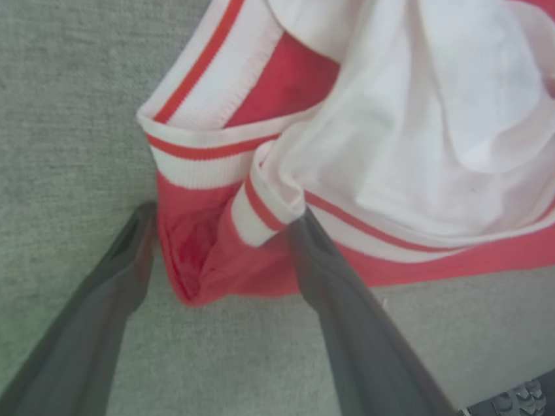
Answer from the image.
Which would the camera see as farther away: the spot at pixel column 91, row 87 or the spot at pixel column 203, row 396?
The spot at pixel column 203, row 396.
Depth reading at the spot at pixel column 521, row 309? Roughly is fine.
0.18 m.
Now find how far the spot at pixel column 183, row 388 is from the spot at pixel column 230, row 87. Roughly is fine.
0.10 m.
What's the z-distance of the spot at pixel column 230, row 87 from the camera? Roughly is fine.
0.09 m.
need distance the spot at pixel column 91, row 87 to the spot at pixel column 352, row 59
Roughly is fine.
0.07 m.
Estimate how far the spot at pixel column 203, row 396 lies from the spot at pixel column 521, row 309 in the physical scene. Roughly is fine.
0.17 m.
Would you say the spot at pixel column 183, row 388 sits under 0.06 m away from the camera? Reply YES or NO.
NO.
What's the distance to the spot at pixel column 182, row 42 from the camera position? Roughly is fine.
0.09 m.
